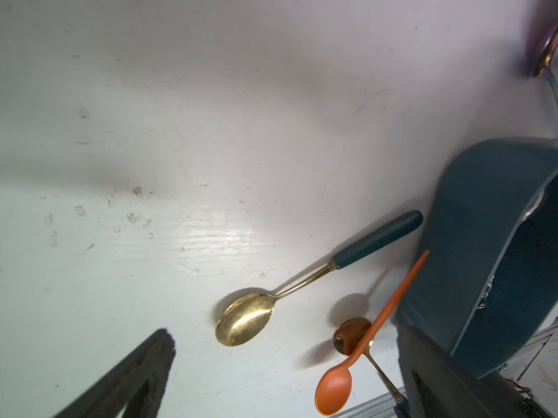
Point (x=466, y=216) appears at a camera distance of 17.6 centimetres.
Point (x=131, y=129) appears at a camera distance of 11.3 centimetres.
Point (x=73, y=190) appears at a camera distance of 11.6 centimetres.
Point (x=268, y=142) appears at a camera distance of 13.5 centimetres.
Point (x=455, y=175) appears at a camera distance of 18.6 centimetres.
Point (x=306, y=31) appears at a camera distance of 11.7 centimetres.
